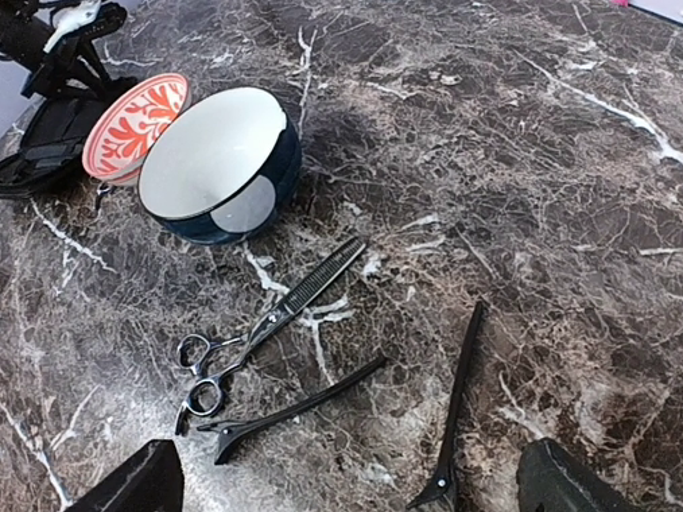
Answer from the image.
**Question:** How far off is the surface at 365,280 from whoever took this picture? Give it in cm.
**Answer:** 27.3 centimetres

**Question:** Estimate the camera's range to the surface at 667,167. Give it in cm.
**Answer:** 23.6 centimetres

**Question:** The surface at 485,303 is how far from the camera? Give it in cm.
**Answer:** 24.1 centimetres

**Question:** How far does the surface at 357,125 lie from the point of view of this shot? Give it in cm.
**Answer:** 33.8 centimetres

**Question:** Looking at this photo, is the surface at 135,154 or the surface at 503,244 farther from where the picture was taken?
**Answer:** the surface at 135,154

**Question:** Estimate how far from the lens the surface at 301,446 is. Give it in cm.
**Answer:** 23.7 centimetres

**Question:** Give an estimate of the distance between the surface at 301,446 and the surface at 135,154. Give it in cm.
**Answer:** 30.1 centimetres

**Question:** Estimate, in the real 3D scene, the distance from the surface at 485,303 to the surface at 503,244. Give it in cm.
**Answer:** 3.8 centimetres

